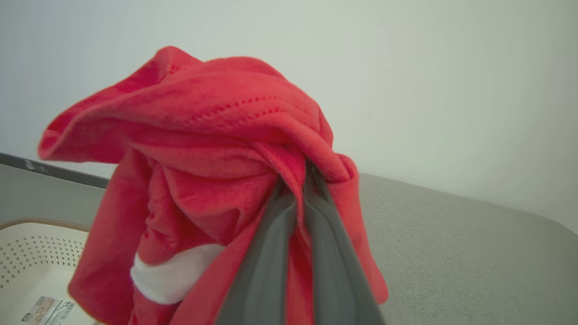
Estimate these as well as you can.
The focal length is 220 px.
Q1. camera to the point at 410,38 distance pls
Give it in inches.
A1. 16.8 in

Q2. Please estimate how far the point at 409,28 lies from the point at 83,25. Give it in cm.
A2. 69.9 cm

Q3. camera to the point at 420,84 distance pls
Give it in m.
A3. 0.472 m

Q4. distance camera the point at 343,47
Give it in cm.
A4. 45.2 cm

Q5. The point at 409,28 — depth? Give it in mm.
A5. 419 mm

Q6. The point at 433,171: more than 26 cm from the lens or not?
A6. Yes

